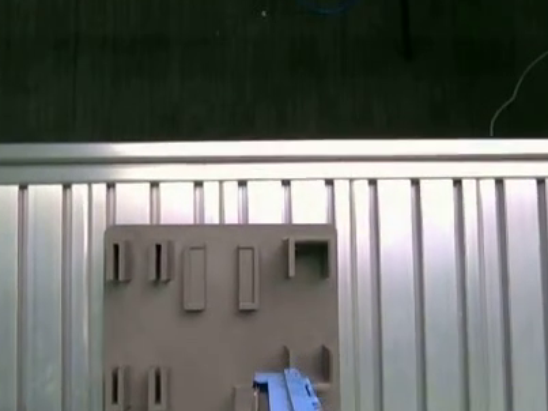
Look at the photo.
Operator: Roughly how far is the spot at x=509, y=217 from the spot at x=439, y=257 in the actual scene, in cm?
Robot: 7.7
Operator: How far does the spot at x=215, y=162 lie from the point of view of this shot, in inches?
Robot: 19.5
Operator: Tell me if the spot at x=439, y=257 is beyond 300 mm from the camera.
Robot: yes
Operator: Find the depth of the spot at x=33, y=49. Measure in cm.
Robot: 135.2
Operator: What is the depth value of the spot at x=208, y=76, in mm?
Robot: 1368
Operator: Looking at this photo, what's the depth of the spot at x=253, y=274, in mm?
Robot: 466
